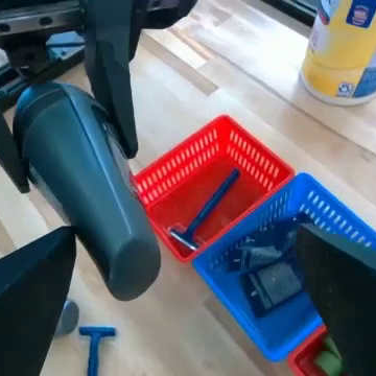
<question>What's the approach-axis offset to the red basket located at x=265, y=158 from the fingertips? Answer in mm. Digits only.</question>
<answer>267</answer>
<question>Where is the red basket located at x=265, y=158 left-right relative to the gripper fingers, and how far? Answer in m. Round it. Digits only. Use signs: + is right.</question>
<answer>0.10</answer>
